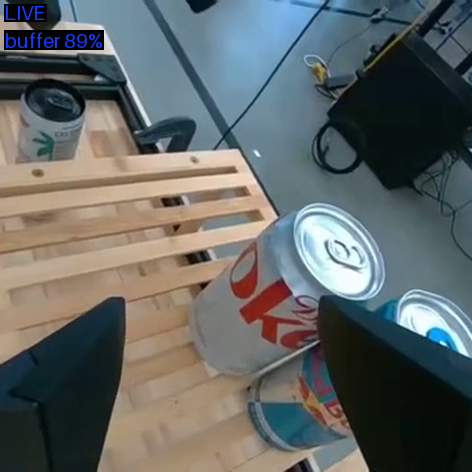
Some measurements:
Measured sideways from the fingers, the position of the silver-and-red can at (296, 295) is 4.1 centimetres to the right.
